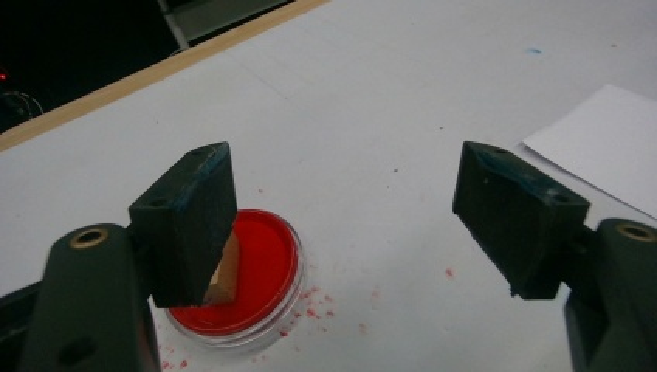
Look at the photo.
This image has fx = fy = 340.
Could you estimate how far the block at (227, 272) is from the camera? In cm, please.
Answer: 17.3 cm
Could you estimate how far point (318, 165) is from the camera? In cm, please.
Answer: 24.9 cm
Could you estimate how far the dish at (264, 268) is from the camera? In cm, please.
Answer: 18.6 cm
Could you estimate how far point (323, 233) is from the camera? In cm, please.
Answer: 21.0 cm
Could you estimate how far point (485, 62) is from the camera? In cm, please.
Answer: 29.8 cm
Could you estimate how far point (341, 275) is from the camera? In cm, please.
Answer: 18.9 cm
